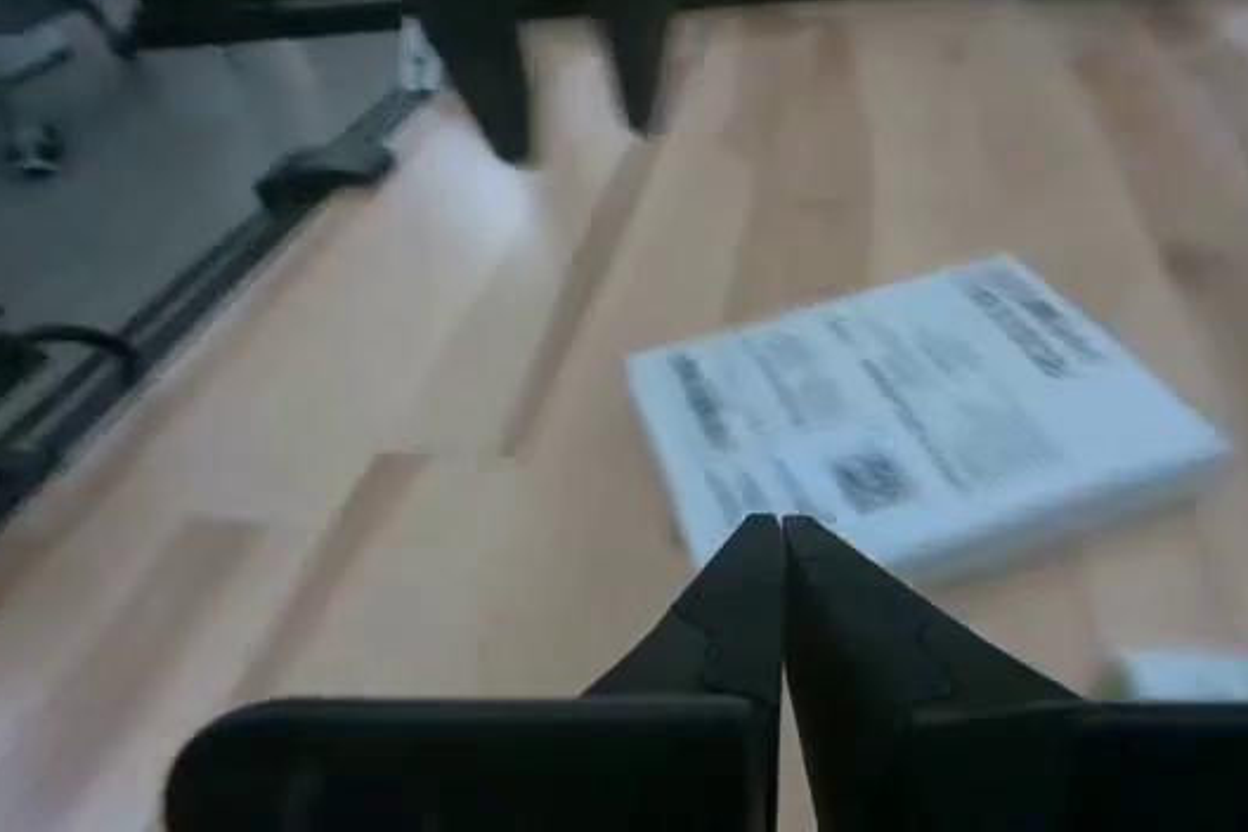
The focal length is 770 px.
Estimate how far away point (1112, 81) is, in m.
0.34
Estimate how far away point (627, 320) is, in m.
0.25
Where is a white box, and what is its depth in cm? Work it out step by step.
Location: (941, 443)
Edges: (673, 497), (1145, 369)
Size in pixels = √((1145 − 673)² + (497 − 369)²) = 489 px
True size ≈ 11.9 cm
Distance from the camera = focal length × true size ÷ size in pixels = 770 × 11.9 ÷ 489 = 18.7 cm
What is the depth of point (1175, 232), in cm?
24.9
